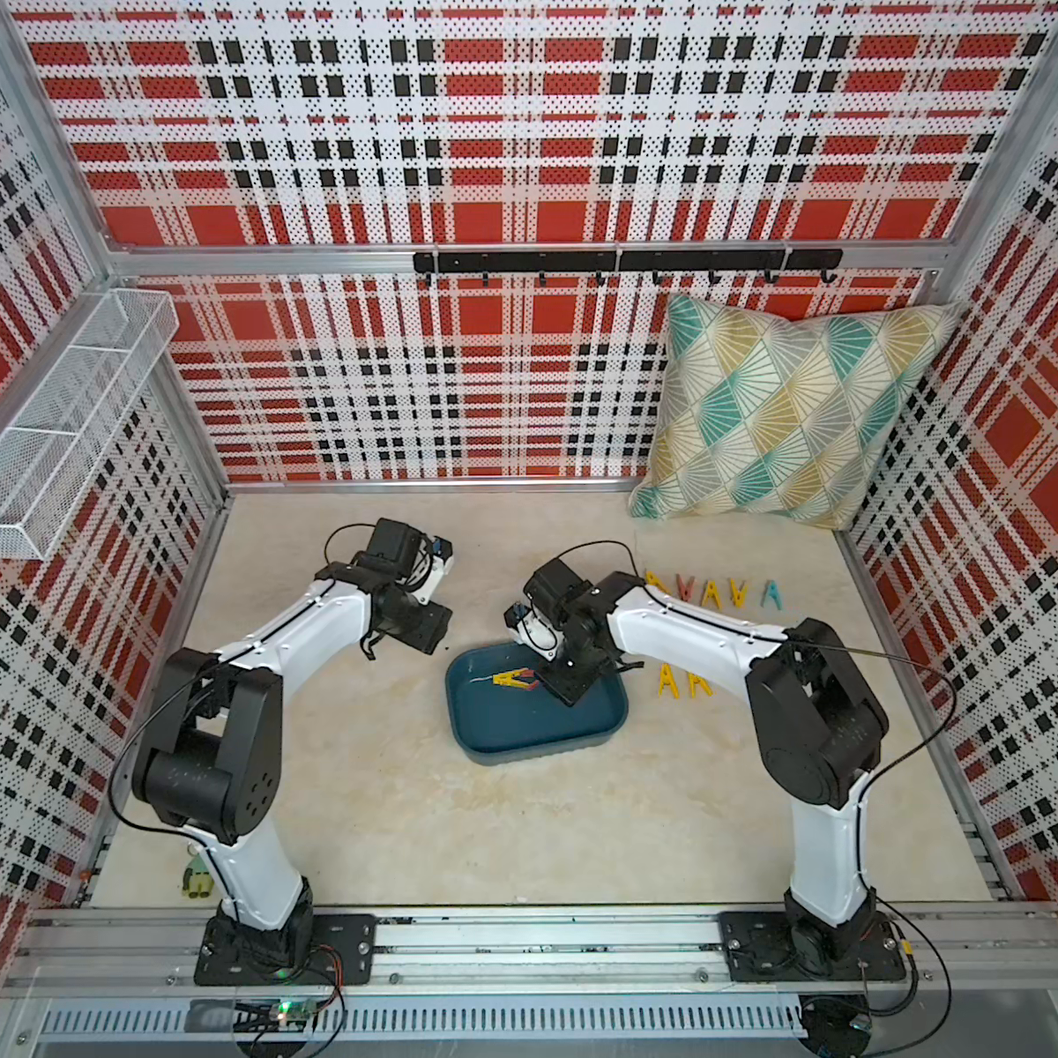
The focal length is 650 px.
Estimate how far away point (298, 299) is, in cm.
98.5
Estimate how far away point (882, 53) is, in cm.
75.3
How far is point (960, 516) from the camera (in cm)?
94.0
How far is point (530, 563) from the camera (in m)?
1.14
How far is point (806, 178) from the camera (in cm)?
85.9
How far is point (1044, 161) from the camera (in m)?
0.79
